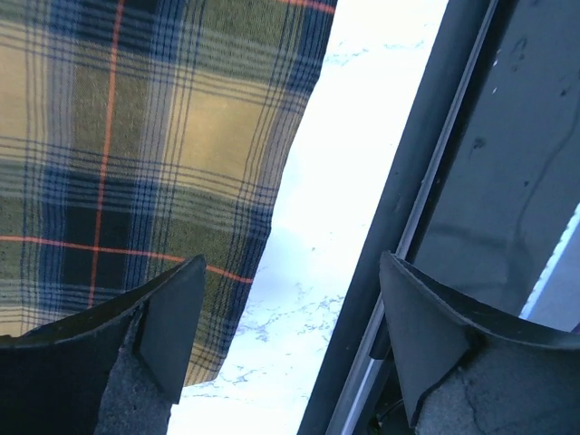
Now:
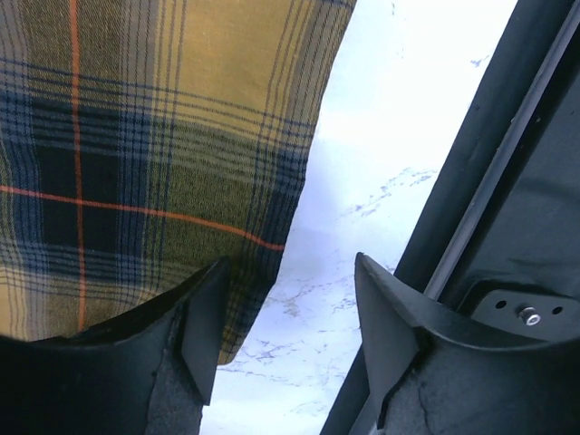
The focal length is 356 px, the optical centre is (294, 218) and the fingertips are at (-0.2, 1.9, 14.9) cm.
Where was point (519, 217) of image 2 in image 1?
[434, 253]
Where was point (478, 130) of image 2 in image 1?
[399, 188]
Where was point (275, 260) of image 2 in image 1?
[247, 291]
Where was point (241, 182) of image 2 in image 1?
[223, 231]
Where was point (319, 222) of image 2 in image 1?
[283, 261]
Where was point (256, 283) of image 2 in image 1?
[232, 312]
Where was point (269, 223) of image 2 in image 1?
[244, 262]
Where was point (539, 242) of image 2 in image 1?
[451, 272]
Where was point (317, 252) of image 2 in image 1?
[282, 285]
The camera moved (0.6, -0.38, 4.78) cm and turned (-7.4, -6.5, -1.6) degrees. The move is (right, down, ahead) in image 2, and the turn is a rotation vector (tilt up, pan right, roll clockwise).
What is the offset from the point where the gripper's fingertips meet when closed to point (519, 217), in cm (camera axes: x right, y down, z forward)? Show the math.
Same point in image 1: (434, 253)
Lens distortion: small
Corrected for the turn = (434, 253) rotated by (7.4, 6.5, 1.6) degrees = (482, 212)
Shift in x = 482 - 519 = -37 px
Pixels from centre = 482 - 294 = 188 px
Depth = (focal length * move right - pixels from centre * move ahead) / shift = (356 * 0.6 - 188 * 4.78) / (-37) = (213.6 - 898.64) / (-37) = -685.04 / (-37) = 18.5 cm
Right of the camera = (x - centre x) * depth / focal length = (519 - 294) * 18.5 / 356 = 11.7 cm
Down from the camera = (y - centre y) * depth / focal length = (217 - 218) * 18.5 / 356 = -0.1 cm
From the fingertips = (right, down, depth) - fingertips = (11.7, -0.1, 18.5) - (-0.2, 1.9, 14.9) = (11.9, -2.0, 3.6) cm
Is that point where the fingertips would close? no
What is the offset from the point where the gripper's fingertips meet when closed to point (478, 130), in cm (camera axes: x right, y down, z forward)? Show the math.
Same point in image 1: (399, 188)
Lens distortion: small, but there's too little parallax to triangulate reliably
Depth by eye ~ 16.0 cm
Right of the camera = (x - centre x) * depth / focal length = (478 - 294) * 16.0 / 356 = 8.3 cm
Down from the camera = (y - centre y) * depth / focal length = (130 - 218) * 16.0 / 356 = -4.0 cm
From the fingertips = (right, down, depth) - fingertips = (8.3, -4.0, 16.0) - (-0.2, 1.9, 14.9) = (8.5, -5.9, 1.1) cm
Is that point where the fingertips would close? no
